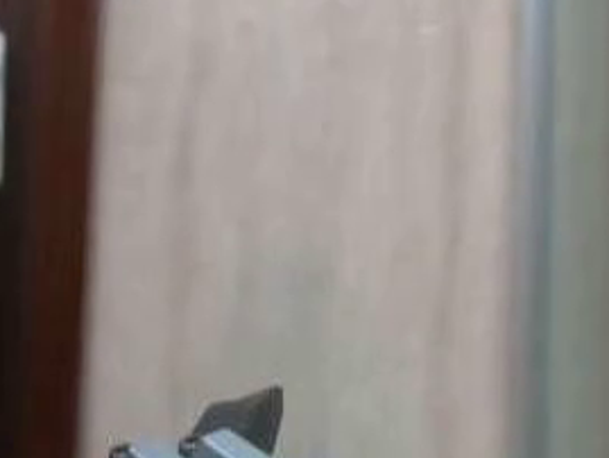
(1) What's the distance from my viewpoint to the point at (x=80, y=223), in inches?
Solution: around 30.6 inches
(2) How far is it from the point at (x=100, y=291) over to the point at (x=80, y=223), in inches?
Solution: around 2.3 inches
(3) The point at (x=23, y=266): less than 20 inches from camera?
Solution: no
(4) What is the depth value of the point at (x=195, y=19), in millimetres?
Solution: around 824 millimetres
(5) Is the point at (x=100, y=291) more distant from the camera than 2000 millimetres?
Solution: no
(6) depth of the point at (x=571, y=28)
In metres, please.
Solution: around 0.885 metres
